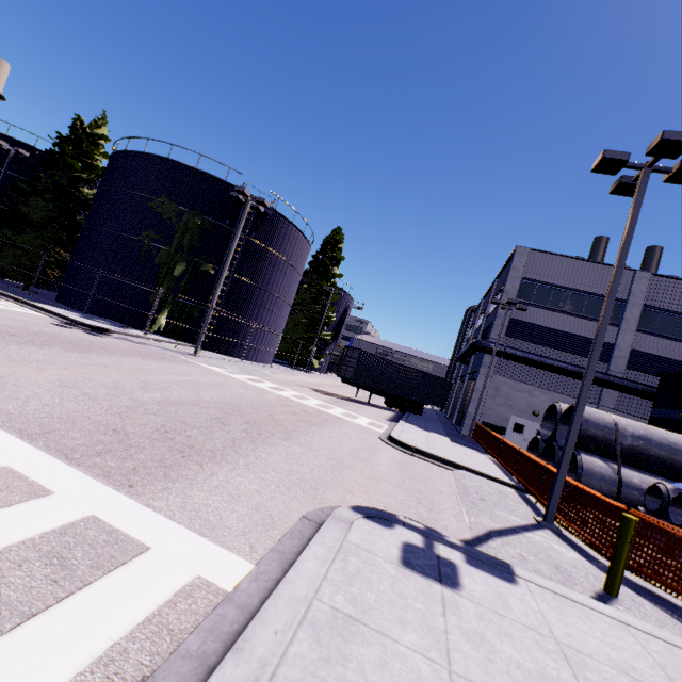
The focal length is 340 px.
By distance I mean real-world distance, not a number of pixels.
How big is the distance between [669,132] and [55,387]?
50.0 feet

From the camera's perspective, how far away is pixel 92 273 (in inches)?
950

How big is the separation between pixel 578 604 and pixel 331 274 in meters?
39.7

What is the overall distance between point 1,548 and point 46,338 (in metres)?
11.8

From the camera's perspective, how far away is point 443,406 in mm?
30312

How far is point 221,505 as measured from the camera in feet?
15.6

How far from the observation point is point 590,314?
81.5ft

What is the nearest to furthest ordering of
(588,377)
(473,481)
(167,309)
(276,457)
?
(276,457), (588,377), (473,481), (167,309)

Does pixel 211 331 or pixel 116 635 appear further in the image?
pixel 211 331

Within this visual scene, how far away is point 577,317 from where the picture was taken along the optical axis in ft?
81.8

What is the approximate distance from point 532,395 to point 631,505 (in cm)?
1395

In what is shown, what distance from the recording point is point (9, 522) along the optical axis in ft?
10.6

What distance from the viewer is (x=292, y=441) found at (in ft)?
29.9

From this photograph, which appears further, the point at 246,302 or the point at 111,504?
the point at 246,302

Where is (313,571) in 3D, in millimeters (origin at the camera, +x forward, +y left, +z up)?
(3492, 278, -2363)

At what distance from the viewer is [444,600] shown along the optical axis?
12.4 ft

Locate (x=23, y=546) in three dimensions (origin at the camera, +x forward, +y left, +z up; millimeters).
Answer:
(3008, 2796, -1809)

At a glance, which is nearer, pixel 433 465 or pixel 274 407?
pixel 433 465

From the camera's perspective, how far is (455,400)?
39.9 metres

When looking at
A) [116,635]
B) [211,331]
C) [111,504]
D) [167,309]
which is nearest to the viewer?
[116,635]

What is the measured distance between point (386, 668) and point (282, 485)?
12.2 feet

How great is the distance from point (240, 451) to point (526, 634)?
5.43 meters

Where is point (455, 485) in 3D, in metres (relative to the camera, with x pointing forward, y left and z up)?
(10.16, -3.41, -4.30)
